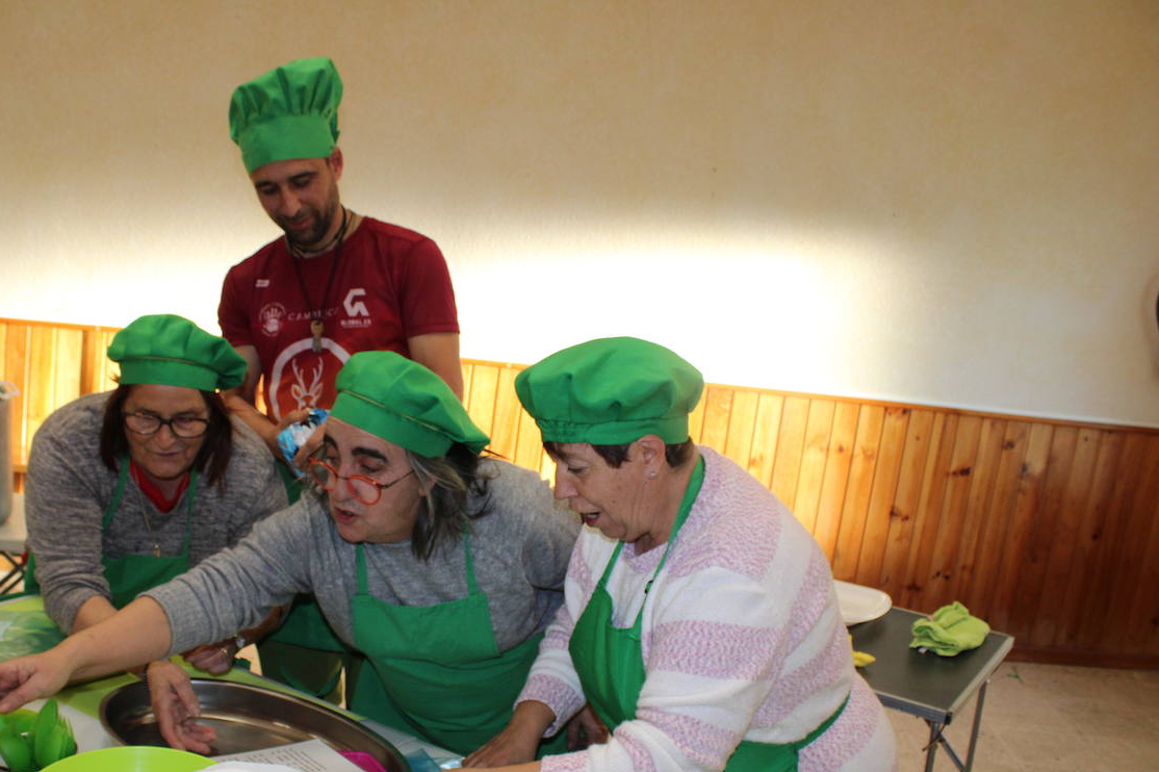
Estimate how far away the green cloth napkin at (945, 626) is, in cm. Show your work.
Endpoints: (912, 648), (983, 620)
True size ~ 20.2 cm
Apparent size = sqrt((983 - 912)**2 + (648 - 620)**2) = 76 px
Focal length ~ 980 px
Distance = focal length * true size / apparent size = 980 * 20.2 / 76 = 260.5 cm
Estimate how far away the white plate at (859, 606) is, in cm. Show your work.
Endpoints: (837, 601), (892, 601)
True size ~ 15.6 cm
Apparent size = 892 - 837 = 55 px
Distance = focal length * true size / apparent size = 980 * 15.6 / 55 = 278.0 cm
